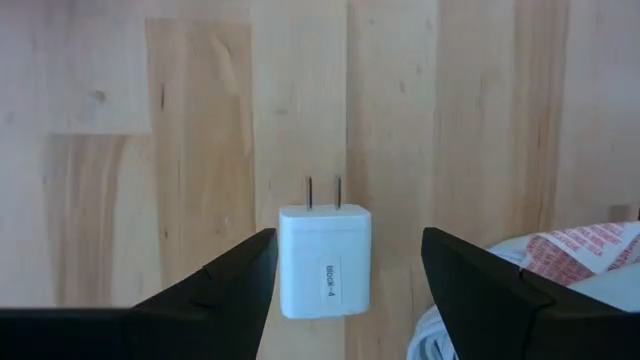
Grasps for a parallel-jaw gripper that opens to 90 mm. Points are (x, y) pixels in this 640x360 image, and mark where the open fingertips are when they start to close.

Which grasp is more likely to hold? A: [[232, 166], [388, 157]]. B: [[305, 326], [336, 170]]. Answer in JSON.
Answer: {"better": "B", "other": "misses"}

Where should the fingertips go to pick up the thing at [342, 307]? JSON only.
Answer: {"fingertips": [[256, 255], [379, 246]]}

